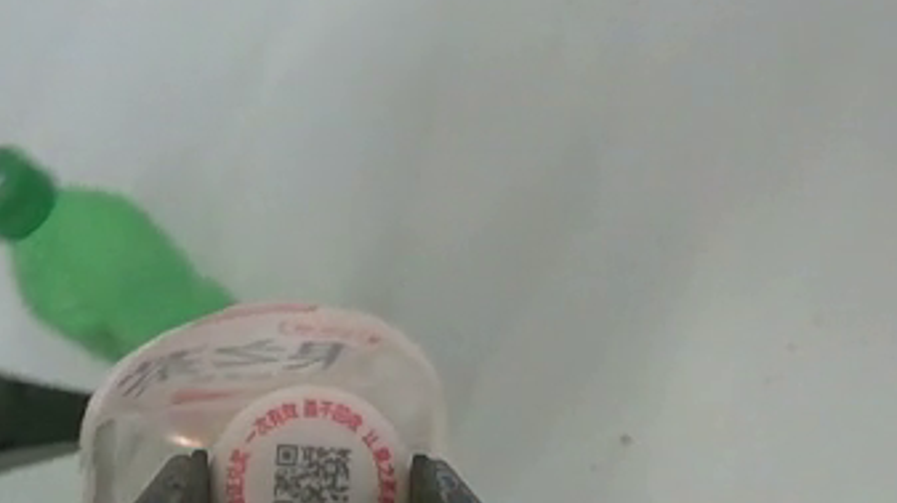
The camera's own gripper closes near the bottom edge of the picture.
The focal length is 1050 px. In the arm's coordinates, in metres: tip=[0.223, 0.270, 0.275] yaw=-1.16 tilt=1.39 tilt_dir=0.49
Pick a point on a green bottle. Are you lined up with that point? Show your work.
Green bottle: pixel (99, 270)
Where the gripper would land, going straight down: (312, 485)
Gap right in the image ≈ -0.155 m
Gap up in the image ≈ 0.161 m
Image right, in the arm's axes = (cos(yaw), sin(yaw)) = (cos(-1.16), sin(-1.16)) = (0.399, -0.917)
Image up, in the arm's axes = (-sin(yaw), cos(yaw)) = (0.917, 0.399)
Move = gap right * image right + gap up * image up = -0.155 * (0.399, -0.917) + 0.161 * (0.917, 0.399) = (0.086, 0.206) m
Goal = tip + move = (0.223, 0.270) + (0.086, 0.206) = (0.309, 0.476) m
Distance to move = sqrt(0.086^2 + 0.206^2) = 0.223 m
Lined up (within 0.02 m)? 0.223 >= 0.02, so no
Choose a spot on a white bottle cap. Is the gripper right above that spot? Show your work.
White bottle cap: pixel (312, 467)
Where the gripper would land, going straight down: (312, 485)
Gap right in the image ≈ 0.001 m
Gap up in the image ≈ 0.002 m
Image right, in the arm's axes = (cos(yaw), sin(yaw)) = (cos(-1.16), sin(-1.16)) = (0.399, -0.917)
Image up, in the arm's axes = (-sin(yaw), cos(yaw)) = (0.917, 0.399)
Move = gap right * image right + gap up * image up = 0.001 * (0.399, -0.917) + 0.002 * (0.917, 0.399) = (0.002, 0.000) m
Goal = tip + move = (0.223, 0.270) + (0.002, 0.000) = (0.225, 0.270) m
Distance to move = sqrt(0.002^2 + 0.000^2) = 0.002 m
Lined up (within 0.02 m)? 0.002 < 0.02, so yes
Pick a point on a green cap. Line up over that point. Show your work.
Green cap: pixel (3, 187)
Where the gripper would land, going straight down: (312, 485)
Gap right in the image ≈ -0.162 m
Gap up in the image ≈ 0.169 m
Image right, in the arm's axes = (cos(yaw), sin(yaw)) = (cos(-1.16), sin(-1.16)) = (0.399, -0.917)
Image up, in the arm's axes = (-sin(yaw), cos(yaw)) = (0.917, 0.399)
Move = gap right * image right + gap up * image up = -0.162 * (0.399, -0.917) + 0.169 * (0.917, 0.399) = (0.090, 0.216) m
Goal = tip + move = (0.223, 0.270) + (0.090, 0.216) = (0.313, 0.486) m
Distance to move = sqrt(0.090^2 + 0.216^2) = 0.234 m
Lined up to begin with (within 0.02 m)? 0.234 >= 0.02, so no
